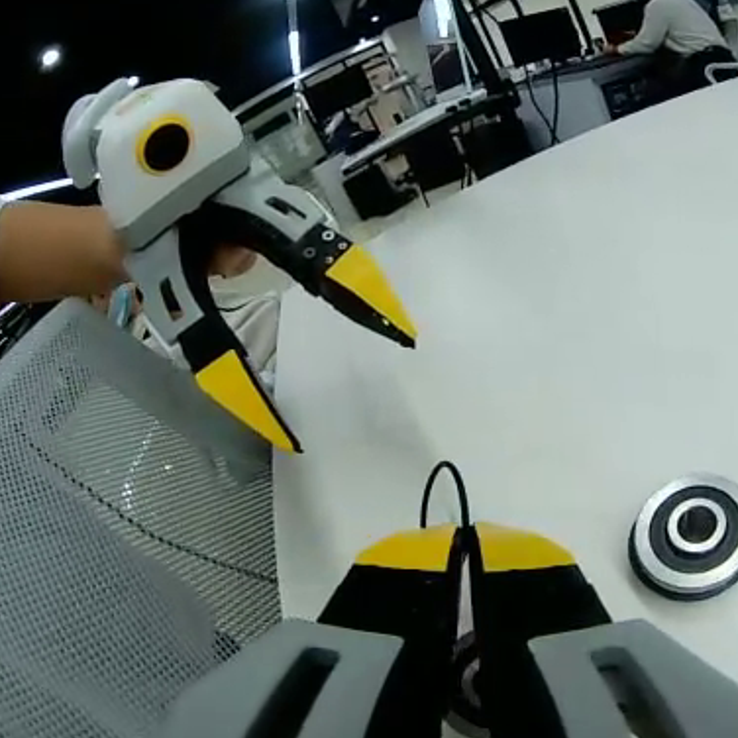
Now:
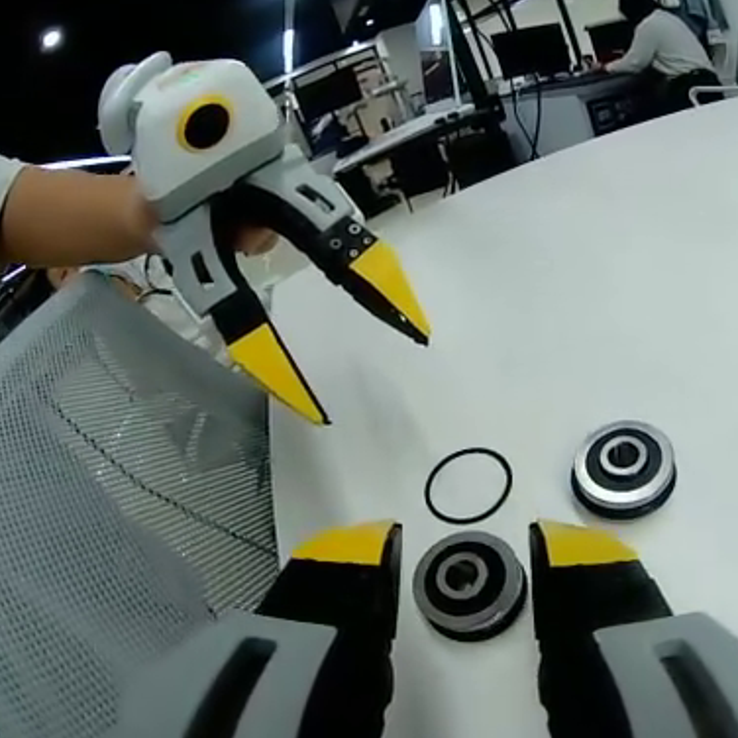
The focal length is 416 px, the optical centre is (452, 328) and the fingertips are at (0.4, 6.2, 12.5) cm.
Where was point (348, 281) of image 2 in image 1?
[326, 290]
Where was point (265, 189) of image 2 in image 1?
[234, 206]
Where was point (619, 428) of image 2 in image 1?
[690, 486]
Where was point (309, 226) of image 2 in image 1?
[281, 238]
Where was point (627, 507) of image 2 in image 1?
[700, 590]
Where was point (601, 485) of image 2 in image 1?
[669, 565]
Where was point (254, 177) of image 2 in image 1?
[221, 195]
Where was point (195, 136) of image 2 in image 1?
[156, 159]
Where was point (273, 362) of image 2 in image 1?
[241, 389]
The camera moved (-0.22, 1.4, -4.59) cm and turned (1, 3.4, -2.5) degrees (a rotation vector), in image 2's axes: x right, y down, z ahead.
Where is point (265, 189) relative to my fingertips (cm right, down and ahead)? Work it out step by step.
Match in image 1: (234, 206)
Lens distortion: too large to triangulate
Depth ≈ 18.4 cm
Right of the camera ≈ -9.3 cm
Down from the camera ≈ -6.9 cm
From the fingertips = (right, down, depth) - fingertips = (-9.3, -6.9, 18.4) - (0.4, 6.2, 12.5) = (-9.7, -13.1, 5.9) cm
Between the fingers? no
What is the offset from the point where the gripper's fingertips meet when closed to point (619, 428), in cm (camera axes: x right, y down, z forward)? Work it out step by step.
Match in image 1: (690, 486)
Lens distortion: too large to triangulate
Depth ≈ 16.2 cm
Right of the camera ≈ 7.0 cm
Down from the camera ≈ 4.2 cm
From the fingertips = (right, down, depth) - fingertips = (7.0, 4.2, 16.2) - (0.4, 6.2, 12.5) = (6.6, -2.0, 3.7) cm
Between the fingers? no
